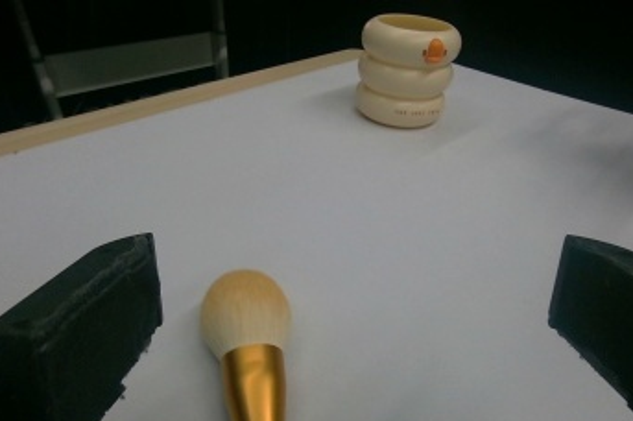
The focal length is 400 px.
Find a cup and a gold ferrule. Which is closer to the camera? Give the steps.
Cup: pixel (410, 41), depth ~ 38.1 cm
Gold ferrule: pixel (251, 364), depth ~ 18.1 cm
Comparison: 18.1 < 38.1
Answer: gold ferrule
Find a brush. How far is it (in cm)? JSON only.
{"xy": [244, 316], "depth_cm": 19.4}
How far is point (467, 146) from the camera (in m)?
0.416
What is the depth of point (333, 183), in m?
0.345
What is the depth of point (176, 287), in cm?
24.3
